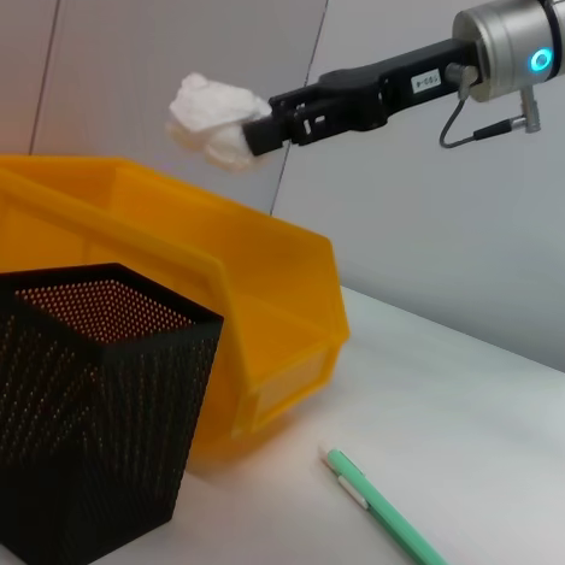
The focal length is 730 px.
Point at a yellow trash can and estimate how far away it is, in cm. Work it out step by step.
Position in the image: (241, 276)
Opposite edges: (69, 156), (301, 399)
Span in the image = sqrt((301 - 69)**2 + (399 - 156)**2) = 336 px
Physical span ~ 23.5 cm
Depth = focal length * physical span / span in the image = 730 * 23.5 / 336 = 51.1 cm
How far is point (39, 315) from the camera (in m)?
0.29
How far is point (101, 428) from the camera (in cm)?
29.4
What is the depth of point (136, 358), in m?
0.29
